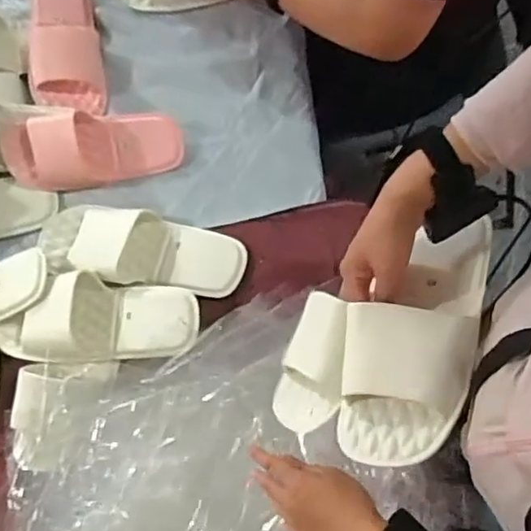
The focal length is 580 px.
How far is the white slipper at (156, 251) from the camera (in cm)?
76.6
